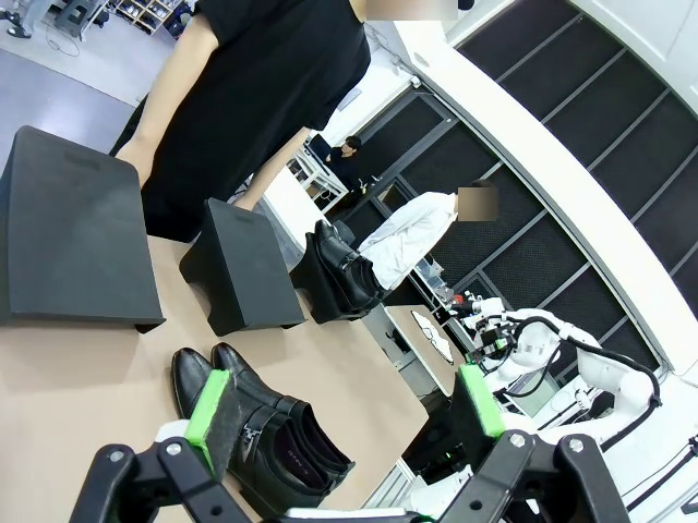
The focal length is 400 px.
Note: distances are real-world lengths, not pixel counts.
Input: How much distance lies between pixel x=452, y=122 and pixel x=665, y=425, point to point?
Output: 401.8cm
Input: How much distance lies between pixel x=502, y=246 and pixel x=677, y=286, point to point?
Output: 200.3cm
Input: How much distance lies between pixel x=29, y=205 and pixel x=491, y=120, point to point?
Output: 449.8cm
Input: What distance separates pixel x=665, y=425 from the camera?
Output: 249.2cm
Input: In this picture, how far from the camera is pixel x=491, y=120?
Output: 405.4cm
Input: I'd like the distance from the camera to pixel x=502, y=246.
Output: 411.3cm
